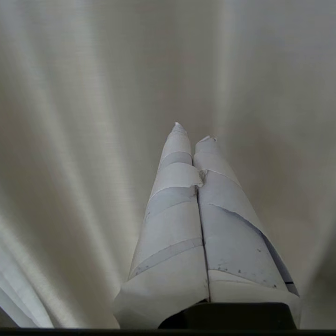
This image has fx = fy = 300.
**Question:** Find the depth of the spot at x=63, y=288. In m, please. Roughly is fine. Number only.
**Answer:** 0.60

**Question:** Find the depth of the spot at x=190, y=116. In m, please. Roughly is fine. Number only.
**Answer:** 0.36

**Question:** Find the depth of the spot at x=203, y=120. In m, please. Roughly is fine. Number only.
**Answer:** 0.36

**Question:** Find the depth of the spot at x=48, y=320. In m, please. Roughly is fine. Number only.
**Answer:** 0.67

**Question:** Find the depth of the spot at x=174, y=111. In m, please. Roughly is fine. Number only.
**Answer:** 0.36

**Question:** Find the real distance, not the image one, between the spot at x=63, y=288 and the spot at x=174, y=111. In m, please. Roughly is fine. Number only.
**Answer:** 0.44

